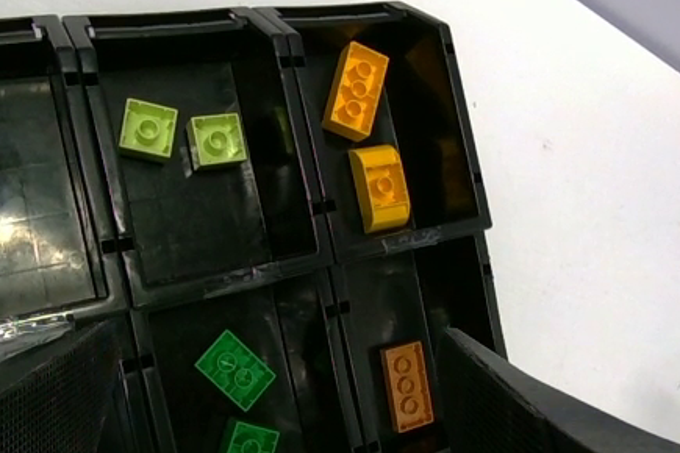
Does the orange brick at pixel (410, 397) fall outside a 70 cm radius around the gripper's fingertips? Yes or no?
=> no
Quick one: left or right to line the gripper up with the green lego at pixel (229, 363)?
=> left
